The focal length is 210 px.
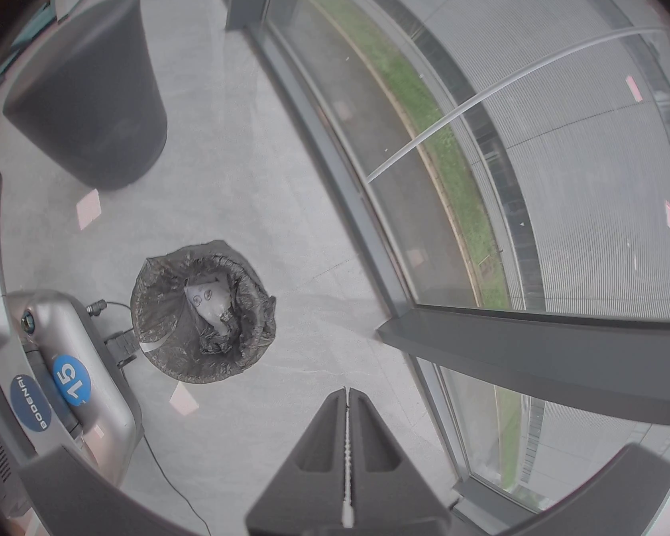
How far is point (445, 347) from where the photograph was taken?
0.417 m

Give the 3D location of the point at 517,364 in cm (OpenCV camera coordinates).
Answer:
(32.2, 16.5, 26.4)

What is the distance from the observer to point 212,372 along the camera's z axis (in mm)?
316

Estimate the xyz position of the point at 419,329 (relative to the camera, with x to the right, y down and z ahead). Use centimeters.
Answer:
(23.9, 17.2, 54.2)

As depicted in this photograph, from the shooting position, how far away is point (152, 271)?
11.39 inches

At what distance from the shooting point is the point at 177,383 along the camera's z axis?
457 mm

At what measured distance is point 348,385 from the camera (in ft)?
2.149

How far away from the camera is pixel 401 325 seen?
0.627 m

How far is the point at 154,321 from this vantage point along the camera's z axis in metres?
0.297

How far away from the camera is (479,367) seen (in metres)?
0.320

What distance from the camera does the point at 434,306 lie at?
58.5cm

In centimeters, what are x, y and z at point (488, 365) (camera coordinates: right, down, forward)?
(28.5, 17.7, 30.1)
